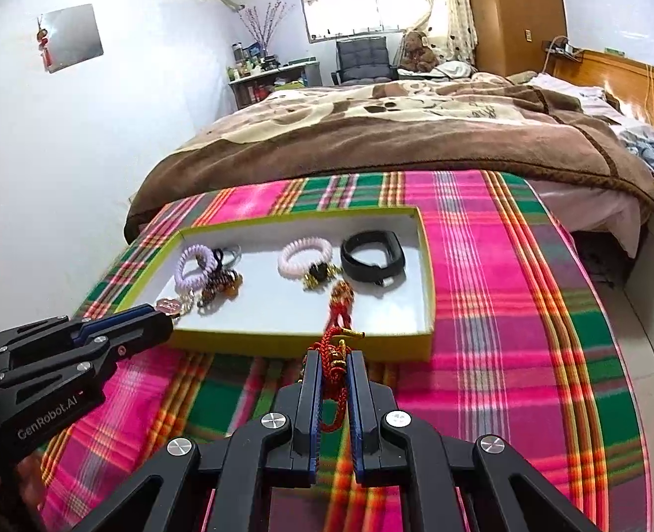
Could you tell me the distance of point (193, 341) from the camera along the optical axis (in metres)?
0.217

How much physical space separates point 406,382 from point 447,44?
2.946 m

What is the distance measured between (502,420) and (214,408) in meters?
0.192

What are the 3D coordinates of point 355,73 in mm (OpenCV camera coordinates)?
(242, -1686, 2269)

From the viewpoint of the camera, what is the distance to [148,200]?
0.825 meters

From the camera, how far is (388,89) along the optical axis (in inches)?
48.86

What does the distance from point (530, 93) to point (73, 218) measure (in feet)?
7.059

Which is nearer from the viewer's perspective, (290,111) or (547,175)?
(547,175)

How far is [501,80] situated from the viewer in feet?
3.723

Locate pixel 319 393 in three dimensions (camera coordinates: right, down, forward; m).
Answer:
(-0.003, 0.040, 0.090)

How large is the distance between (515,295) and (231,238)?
0.294m

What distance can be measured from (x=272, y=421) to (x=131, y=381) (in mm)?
223

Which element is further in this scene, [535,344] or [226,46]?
[226,46]

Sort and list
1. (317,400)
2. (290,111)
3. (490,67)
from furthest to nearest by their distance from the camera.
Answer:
(490,67)
(290,111)
(317,400)

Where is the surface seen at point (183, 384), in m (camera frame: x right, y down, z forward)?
(-0.114, 0.091, 0.208)

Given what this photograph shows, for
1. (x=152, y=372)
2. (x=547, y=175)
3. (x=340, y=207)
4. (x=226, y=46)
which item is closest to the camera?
(x=152, y=372)

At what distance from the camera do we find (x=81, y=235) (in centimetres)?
114.5

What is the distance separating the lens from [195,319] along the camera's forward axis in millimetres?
260

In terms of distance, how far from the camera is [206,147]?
85.0 cm

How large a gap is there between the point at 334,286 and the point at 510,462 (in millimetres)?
202

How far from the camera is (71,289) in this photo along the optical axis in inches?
42.55

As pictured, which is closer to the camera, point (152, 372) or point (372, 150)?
point (152, 372)

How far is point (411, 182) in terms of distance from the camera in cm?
39.0
